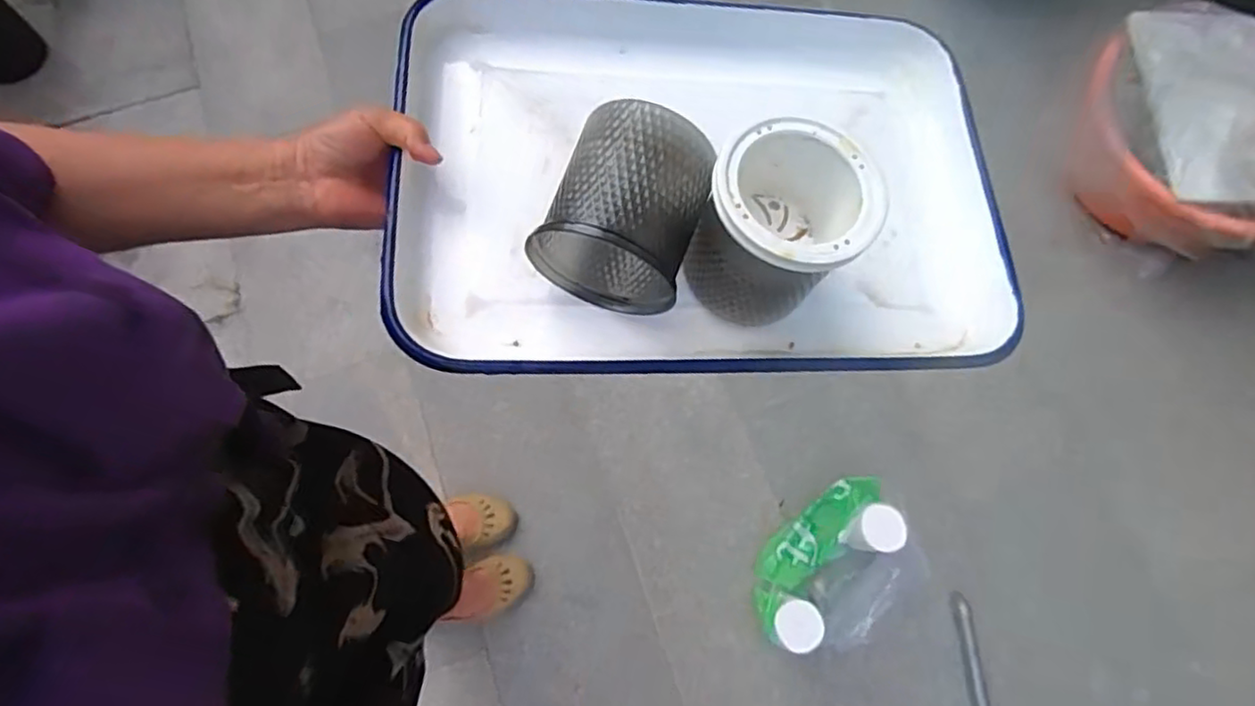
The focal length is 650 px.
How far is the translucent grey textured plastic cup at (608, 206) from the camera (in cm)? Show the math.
Endpoints: (677, 113), (583, 301)
True size ≈ 14.2 cm
Size in the image = √((677 − 583)² + (301 − 113)²) = 210 px
Depth = focal length × true size / size in the image = 650 × 14.2 / 210 = 44.0 cm
